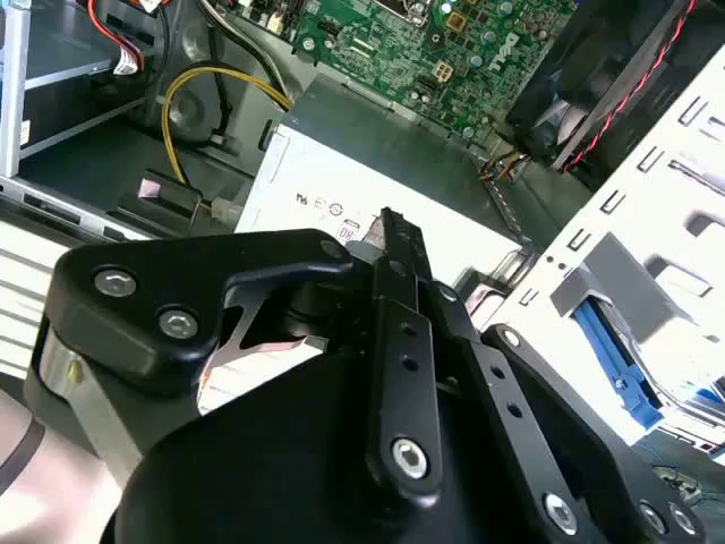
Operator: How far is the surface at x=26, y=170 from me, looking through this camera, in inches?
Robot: 9.2 inches.
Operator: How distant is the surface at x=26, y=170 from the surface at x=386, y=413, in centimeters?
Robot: 25.5 centimeters.
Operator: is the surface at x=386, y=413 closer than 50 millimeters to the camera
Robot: No.
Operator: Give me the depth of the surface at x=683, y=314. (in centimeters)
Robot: 26.9 centimeters.
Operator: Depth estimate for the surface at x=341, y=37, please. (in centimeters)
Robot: 30.5 centimeters.
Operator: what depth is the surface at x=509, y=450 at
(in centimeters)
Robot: 7.1 centimeters.
